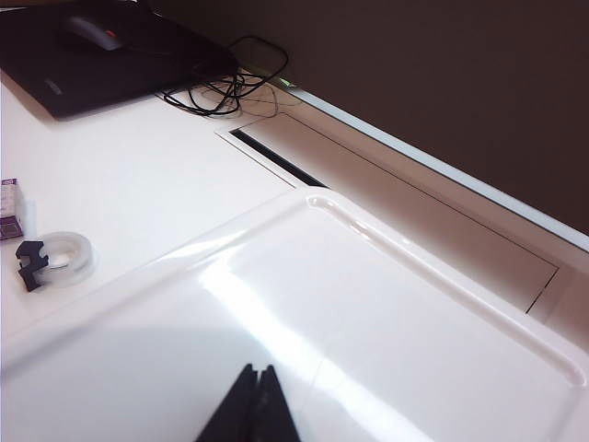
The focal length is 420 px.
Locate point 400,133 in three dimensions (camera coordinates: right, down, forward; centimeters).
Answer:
(11.9, -10.1, 49.5)

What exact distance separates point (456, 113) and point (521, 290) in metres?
0.19

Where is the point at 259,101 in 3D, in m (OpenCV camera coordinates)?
(-0.057, -0.164, 0.584)

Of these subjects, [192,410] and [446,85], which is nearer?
[192,410]

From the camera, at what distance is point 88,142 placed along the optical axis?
1.539 feet

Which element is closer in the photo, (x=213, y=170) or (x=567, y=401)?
(x=567, y=401)

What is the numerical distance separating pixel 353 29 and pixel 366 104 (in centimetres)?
8.6

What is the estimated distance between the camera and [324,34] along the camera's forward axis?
0.51 meters

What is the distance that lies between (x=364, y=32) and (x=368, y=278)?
280 millimetres

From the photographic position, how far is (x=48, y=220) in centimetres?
37.2

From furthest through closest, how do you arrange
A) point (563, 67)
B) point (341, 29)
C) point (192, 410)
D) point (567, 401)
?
point (341, 29), point (563, 67), point (567, 401), point (192, 410)

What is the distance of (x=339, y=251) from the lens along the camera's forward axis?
372mm

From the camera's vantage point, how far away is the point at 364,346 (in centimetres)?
28.2

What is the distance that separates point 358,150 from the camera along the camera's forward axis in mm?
511

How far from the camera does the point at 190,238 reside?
37.2 centimetres

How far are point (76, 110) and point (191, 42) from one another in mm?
232

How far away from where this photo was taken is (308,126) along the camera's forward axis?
0.55m

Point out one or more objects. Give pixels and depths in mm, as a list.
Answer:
- black clip (33, 258): 317 mm
